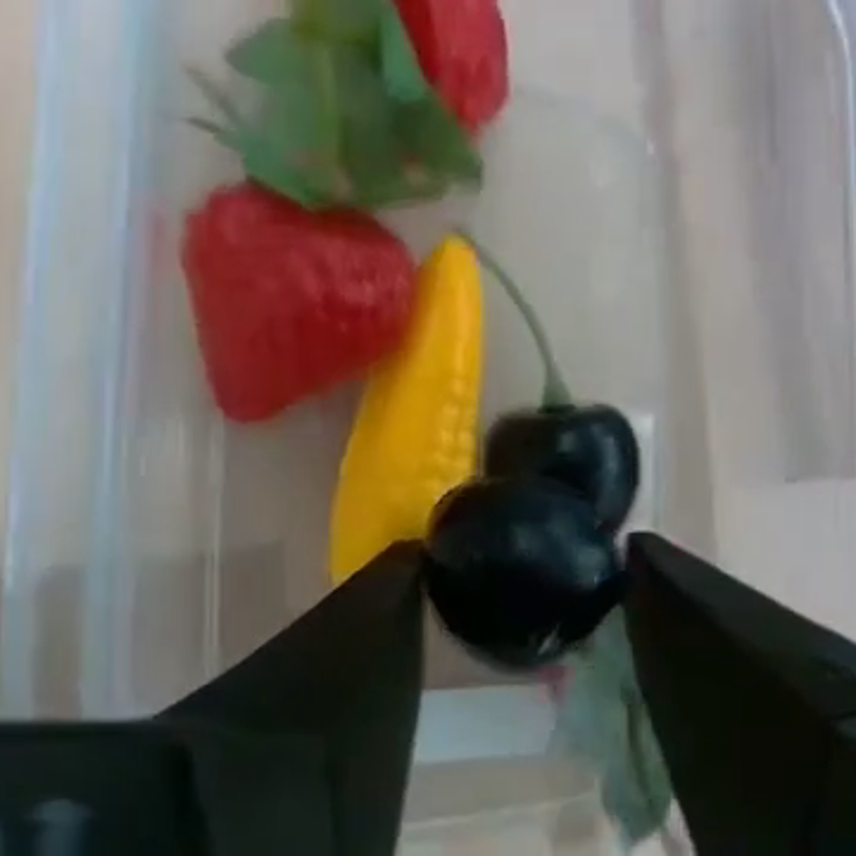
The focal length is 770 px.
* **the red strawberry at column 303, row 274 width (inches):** 1.3
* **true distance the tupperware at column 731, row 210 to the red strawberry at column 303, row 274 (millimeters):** 103
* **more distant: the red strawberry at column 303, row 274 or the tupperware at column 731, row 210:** tupperware
